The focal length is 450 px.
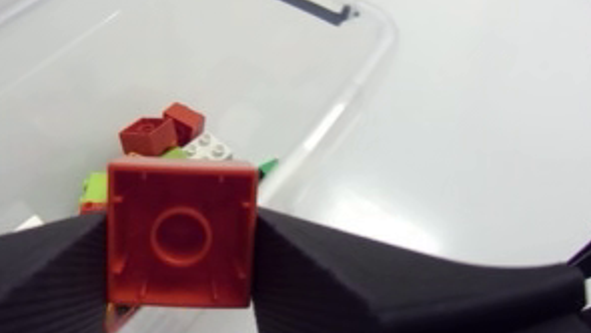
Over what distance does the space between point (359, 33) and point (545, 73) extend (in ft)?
1.35

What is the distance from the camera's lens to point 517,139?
0.46m

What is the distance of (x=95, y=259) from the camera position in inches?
3.15

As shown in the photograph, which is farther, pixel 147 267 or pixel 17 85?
pixel 17 85

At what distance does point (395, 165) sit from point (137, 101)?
235 millimetres

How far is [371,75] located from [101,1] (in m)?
0.18

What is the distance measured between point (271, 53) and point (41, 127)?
16.6 cm

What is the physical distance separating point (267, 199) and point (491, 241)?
11.44 inches

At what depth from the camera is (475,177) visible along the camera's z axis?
1.370 ft

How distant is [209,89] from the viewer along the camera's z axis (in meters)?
0.37

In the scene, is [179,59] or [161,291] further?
[179,59]

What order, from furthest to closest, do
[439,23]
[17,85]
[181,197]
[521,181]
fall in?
[439,23] → [521,181] → [17,85] → [181,197]

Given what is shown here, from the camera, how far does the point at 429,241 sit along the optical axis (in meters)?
0.37

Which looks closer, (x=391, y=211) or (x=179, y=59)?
(x=179, y=59)

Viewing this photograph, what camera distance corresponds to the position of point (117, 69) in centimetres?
30.2

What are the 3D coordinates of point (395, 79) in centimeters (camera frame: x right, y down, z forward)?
(11.1, -9.0, 48.2)

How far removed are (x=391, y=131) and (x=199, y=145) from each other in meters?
0.19

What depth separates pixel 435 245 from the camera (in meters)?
0.37

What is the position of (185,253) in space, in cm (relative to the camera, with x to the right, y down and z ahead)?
(-2.3, 1.9, 9.6)

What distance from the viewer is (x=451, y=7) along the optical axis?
23.19 inches

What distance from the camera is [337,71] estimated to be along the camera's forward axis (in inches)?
11.12

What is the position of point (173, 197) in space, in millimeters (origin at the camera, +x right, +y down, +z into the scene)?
(-25, 7, 93)

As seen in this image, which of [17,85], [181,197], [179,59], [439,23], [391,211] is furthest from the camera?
[439,23]
